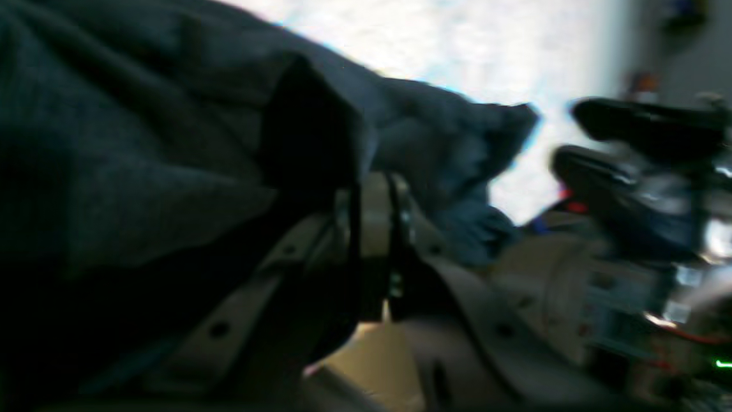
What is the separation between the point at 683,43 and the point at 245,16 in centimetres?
142.2

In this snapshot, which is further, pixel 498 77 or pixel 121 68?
pixel 498 77

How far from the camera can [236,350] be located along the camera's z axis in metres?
0.058

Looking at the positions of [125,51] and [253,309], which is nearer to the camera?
[253,309]

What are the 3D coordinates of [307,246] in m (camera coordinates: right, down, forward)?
(-0.015, 0.010, 0.087)

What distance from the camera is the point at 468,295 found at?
71 millimetres

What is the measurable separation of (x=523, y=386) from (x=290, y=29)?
18.3 centimetres

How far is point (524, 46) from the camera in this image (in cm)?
38.4

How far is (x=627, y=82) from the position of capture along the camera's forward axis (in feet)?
2.646

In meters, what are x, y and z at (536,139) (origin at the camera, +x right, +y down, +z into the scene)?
(0.226, -0.087, 0.458)

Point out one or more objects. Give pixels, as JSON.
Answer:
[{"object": "t-shirt", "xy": [148, 164]}]

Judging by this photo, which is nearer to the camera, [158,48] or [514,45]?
[158,48]

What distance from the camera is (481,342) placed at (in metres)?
0.060

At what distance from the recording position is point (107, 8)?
121mm

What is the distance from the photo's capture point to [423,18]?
25.2cm

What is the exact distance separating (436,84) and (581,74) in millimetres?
414

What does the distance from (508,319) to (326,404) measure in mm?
286

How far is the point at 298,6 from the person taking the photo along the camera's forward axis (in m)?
0.182
